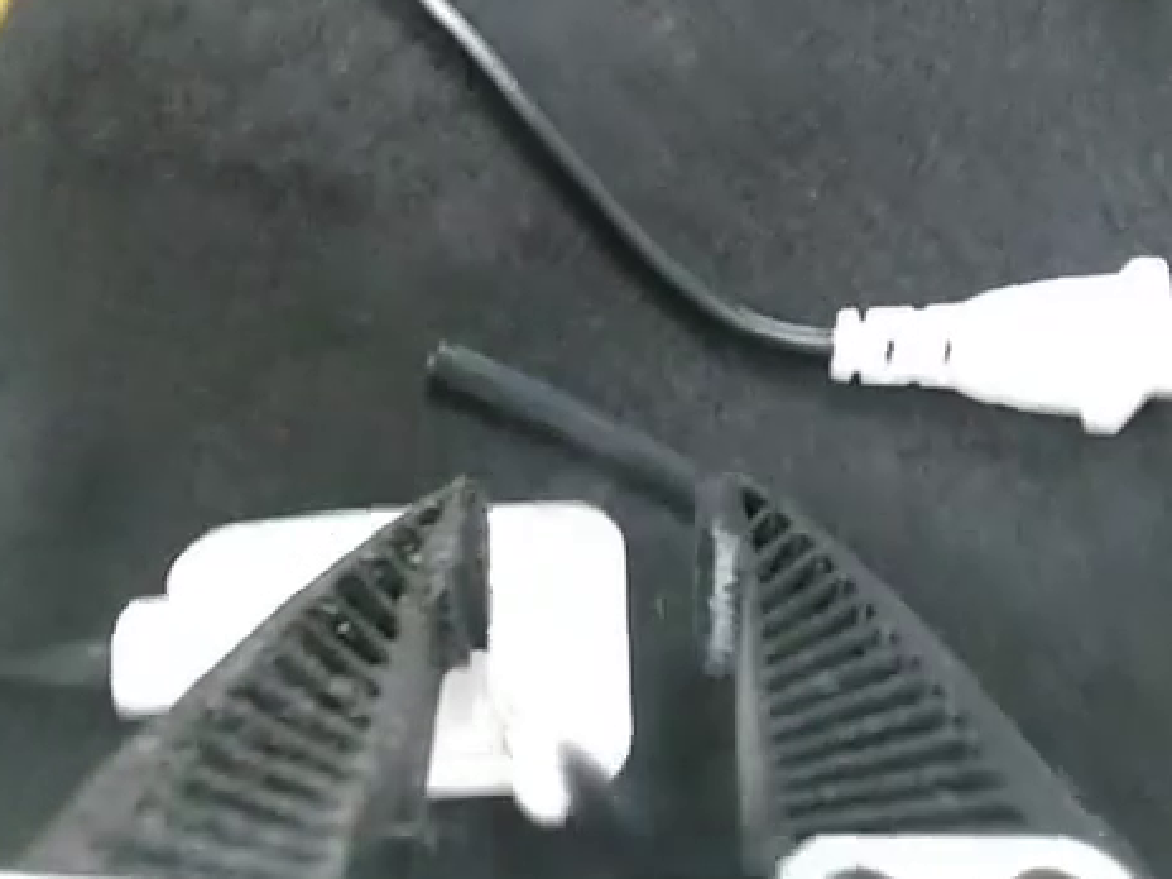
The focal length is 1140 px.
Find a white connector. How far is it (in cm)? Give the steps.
Position in the image: (1094, 347)
Edge pixels: (1050, 281), (1073, 416)
Span in pixels = sqrt((1073 - 1050)**2 + (416 - 281)**2) = 137 px
Actual span ~ 1.8 cm
Depth = focal length * actual span / span in pixels = 1140 * 1.8 / 137 = 15.0 cm
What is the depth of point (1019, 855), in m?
0.077
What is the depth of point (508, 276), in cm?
15.0
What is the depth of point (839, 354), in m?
0.148
